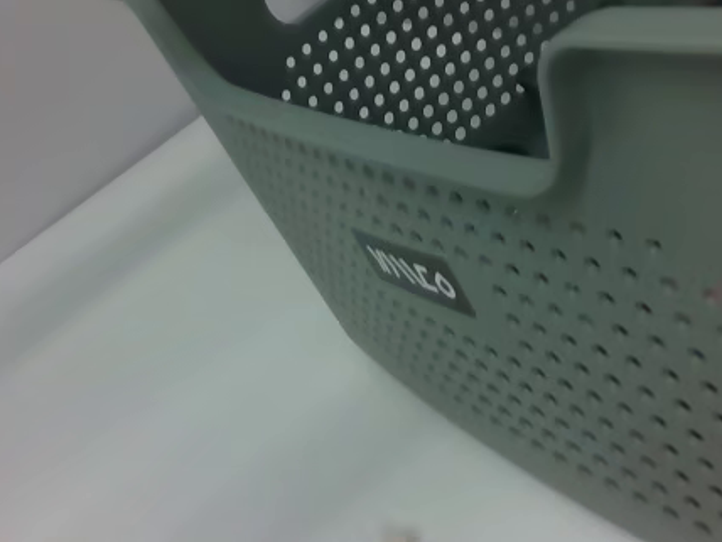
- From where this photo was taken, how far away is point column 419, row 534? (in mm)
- 366 mm
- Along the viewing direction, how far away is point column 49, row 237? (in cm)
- 76.8 cm
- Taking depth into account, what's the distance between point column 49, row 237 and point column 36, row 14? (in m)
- 0.161 m
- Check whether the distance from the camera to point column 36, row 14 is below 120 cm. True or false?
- True
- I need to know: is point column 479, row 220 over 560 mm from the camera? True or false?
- False
